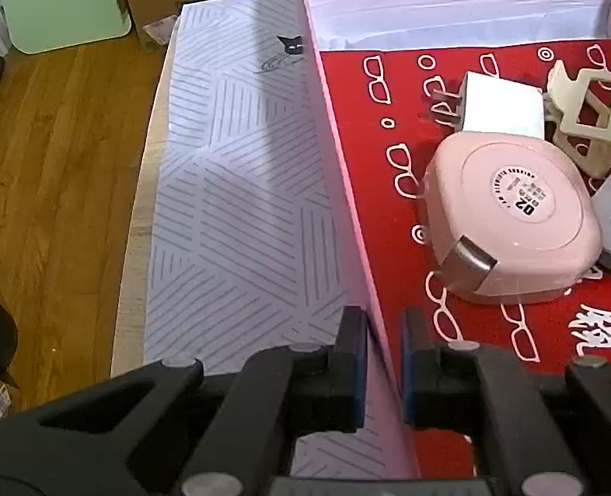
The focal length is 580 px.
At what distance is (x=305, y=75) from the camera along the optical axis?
35.5 cm

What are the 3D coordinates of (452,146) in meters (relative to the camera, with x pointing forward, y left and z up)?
(0.253, -0.065, 0.045)

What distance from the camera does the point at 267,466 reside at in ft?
0.235

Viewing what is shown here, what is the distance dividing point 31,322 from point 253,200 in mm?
945

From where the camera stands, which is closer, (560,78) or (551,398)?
(551,398)

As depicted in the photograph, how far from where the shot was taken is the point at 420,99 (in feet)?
0.995

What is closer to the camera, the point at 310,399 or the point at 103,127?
the point at 310,399

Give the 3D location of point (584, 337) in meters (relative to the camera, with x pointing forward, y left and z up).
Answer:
(0.226, -0.115, -0.040)

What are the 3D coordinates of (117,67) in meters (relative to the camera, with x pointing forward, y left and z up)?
(1.391, 0.482, 0.443)

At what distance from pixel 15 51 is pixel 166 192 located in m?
1.488

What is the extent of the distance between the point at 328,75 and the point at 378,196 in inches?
3.27

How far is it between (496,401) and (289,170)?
0.250 m

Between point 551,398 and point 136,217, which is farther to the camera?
point 136,217

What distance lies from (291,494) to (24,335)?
3.801 feet

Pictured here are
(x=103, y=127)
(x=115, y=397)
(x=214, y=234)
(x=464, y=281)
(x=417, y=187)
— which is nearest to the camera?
(x=115, y=397)

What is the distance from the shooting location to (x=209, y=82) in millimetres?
363

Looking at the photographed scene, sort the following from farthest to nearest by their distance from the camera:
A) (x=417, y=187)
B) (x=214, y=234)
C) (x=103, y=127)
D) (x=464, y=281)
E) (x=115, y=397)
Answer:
(x=103, y=127)
(x=214, y=234)
(x=417, y=187)
(x=464, y=281)
(x=115, y=397)

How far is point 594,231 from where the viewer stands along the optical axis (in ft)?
0.757

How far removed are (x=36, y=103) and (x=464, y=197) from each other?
4.592 ft

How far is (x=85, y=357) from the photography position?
1.035 metres

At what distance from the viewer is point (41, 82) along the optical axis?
1.406 metres

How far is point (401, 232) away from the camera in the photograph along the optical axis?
10.35 inches

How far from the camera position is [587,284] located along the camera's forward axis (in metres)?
0.240
